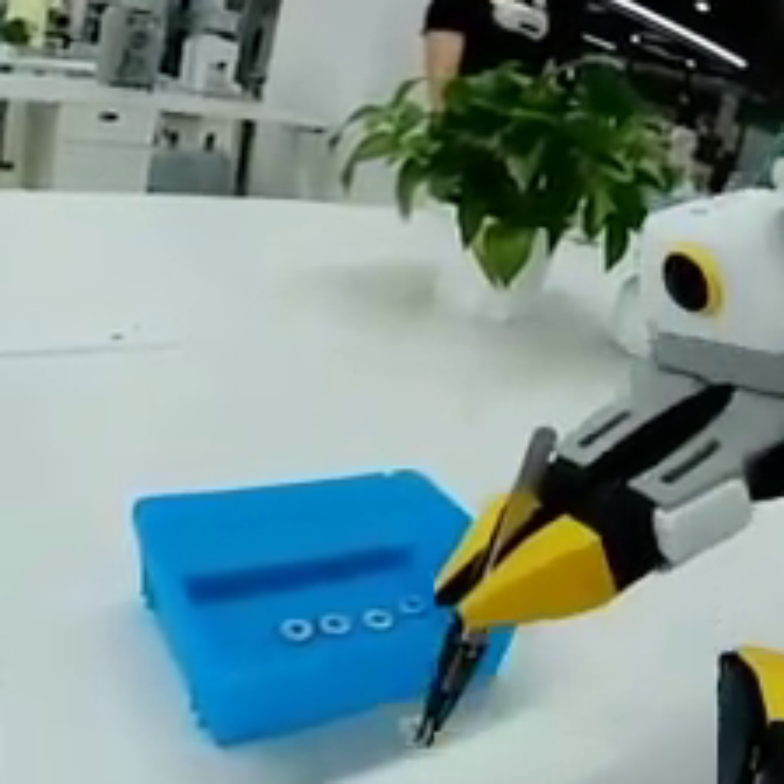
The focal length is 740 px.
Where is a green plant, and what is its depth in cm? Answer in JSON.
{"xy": [551, 155], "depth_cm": 76.4}
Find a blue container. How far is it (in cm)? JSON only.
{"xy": [288, 593], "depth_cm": 36.3}
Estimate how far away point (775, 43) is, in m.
1.73
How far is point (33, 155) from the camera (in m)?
2.82
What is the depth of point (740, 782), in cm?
7.6
